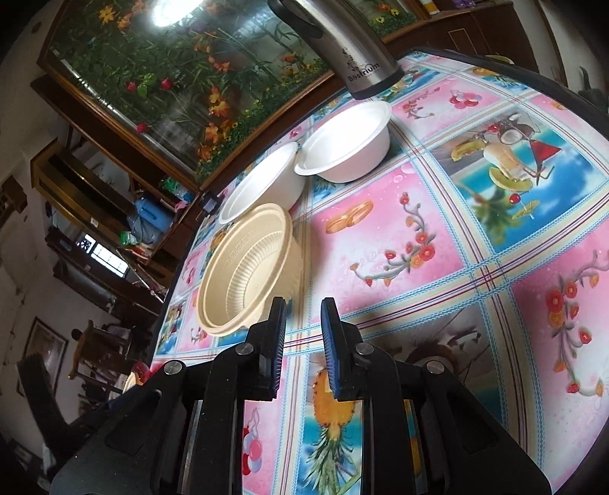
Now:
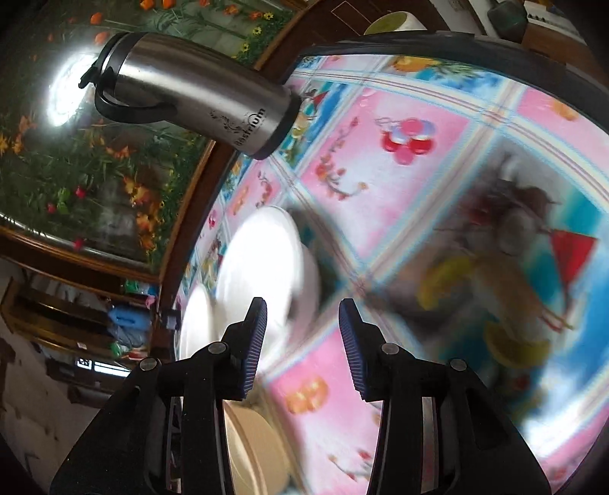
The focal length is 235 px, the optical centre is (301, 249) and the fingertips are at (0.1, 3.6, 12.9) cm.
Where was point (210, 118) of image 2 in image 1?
[341, 52]
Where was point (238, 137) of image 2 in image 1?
[353, 74]
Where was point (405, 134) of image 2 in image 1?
[464, 98]
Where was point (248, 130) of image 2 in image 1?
[362, 72]
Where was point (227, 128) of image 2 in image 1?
[348, 64]
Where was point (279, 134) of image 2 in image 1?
[380, 86]
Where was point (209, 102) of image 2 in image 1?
[344, 42]
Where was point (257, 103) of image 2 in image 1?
[374, 60]
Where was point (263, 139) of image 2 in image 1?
[368, 85]
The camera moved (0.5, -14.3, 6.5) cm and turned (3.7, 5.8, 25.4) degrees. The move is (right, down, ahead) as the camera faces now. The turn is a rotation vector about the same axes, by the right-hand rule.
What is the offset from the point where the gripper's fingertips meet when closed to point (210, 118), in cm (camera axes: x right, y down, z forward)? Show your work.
Match in image 1: (341, 52)
Lens distortion: too large to triangulate
Estimated depth ≈ 25.0 cm
Right of the camera ≈ -11.7 cm
Down from the camera ≈ -16.7 cm
From the fingertips = (right, down, depth) - fingertips = (-11.7, -16.7, 25.0) - (0.1, 3.6, 12.9) = (-11.8, -20.3, 12.1) cm
Between the fingers? no
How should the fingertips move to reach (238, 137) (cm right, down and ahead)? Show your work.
Match in image 1: (353, 74)
Lens distortion: too large to triangulate
Estimated depth ≈ 28.6 cm
Right of the camera ≈ -8.5 cm
Down from the camera ≈ -15.2 cm
From the fingertips = (right, down, depth) - fingertips = (-8.5, -15.2, 28.6) - (0.1, 3.6, 12.9) = (-8.6, -18.8, 15.7) cm
Between the fingers? no
